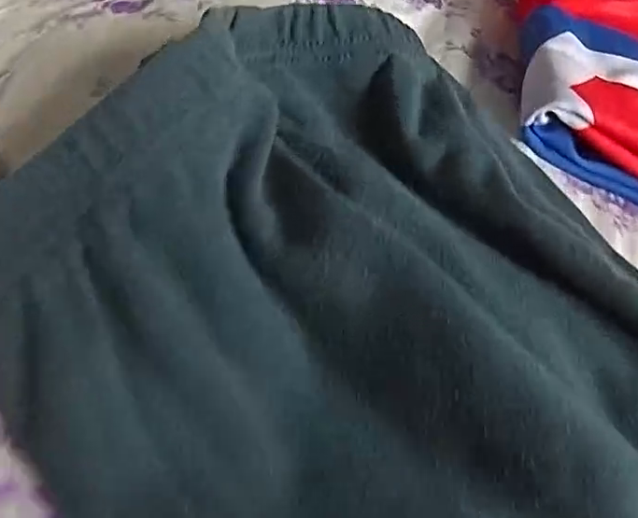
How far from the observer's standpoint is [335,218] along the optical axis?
120 mm

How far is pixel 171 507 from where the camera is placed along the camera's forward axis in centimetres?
9.1

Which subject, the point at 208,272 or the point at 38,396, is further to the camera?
the point at 208,272

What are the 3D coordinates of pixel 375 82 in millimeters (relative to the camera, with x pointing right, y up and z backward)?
(14, 52, -163)

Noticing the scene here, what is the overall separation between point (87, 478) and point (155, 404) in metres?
0.018

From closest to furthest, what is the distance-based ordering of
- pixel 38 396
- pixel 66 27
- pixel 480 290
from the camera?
1. pixel 38 396
2. pixel 480 290
3. pixel 66 27

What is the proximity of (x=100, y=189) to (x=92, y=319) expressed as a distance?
0.074 ft

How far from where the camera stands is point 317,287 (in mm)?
119

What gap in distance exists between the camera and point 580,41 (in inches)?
9.75

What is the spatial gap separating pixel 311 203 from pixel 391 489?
61 mm

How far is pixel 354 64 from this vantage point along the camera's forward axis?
0.159 meters

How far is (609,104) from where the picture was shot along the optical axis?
8.63 inches

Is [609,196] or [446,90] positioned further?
[609,196]

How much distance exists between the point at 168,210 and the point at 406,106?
0.275ft

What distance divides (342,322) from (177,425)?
1.57 inches

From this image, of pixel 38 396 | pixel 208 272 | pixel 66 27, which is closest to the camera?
pixel 38 396

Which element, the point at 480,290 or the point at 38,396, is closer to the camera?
the point at 38,396

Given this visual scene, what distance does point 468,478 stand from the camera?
0.110m

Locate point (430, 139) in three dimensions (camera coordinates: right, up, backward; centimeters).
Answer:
(3.0, 3.5, -16.1)

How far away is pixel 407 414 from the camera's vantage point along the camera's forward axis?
114 mm

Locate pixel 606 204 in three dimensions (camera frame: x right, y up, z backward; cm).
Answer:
(11.7, 2.6, -21.6)

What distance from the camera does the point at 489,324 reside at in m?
0.115

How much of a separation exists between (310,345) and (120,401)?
4.2 centimetres
